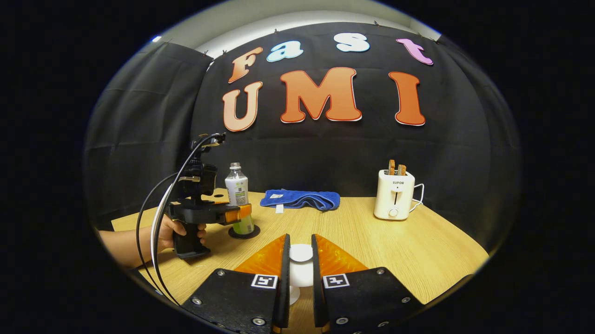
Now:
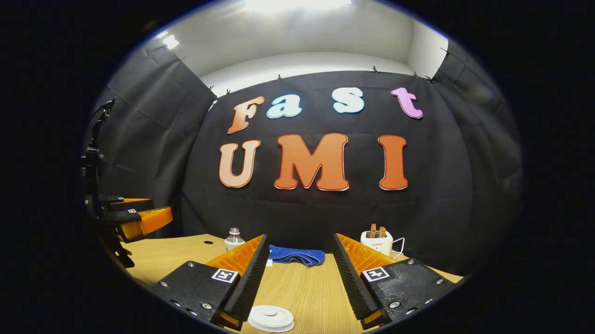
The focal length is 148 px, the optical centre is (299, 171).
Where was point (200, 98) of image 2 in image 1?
[196, 62]
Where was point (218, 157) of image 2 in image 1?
[221, 106]
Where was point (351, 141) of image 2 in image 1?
[360, 74]
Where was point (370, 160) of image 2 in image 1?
[382, 92]
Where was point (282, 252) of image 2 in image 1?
[294, 195]
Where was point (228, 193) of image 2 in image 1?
[234, 138]
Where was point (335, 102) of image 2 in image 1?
[338, 43]
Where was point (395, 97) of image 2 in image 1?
[401, 44]
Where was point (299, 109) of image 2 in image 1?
[300, 51]
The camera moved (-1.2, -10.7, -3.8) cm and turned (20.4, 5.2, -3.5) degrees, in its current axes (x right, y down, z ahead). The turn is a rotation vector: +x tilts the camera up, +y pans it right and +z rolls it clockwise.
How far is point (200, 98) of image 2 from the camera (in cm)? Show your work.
In image 1: (196, 62)
Lens distortion: too large to triangulate
Estimated depth ≈ 104.5 cm
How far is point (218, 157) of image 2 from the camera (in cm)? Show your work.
In image 1: (221, 106)
Lens distortion: too large to triangulate
Estimated depth ≈ 88.2 cm
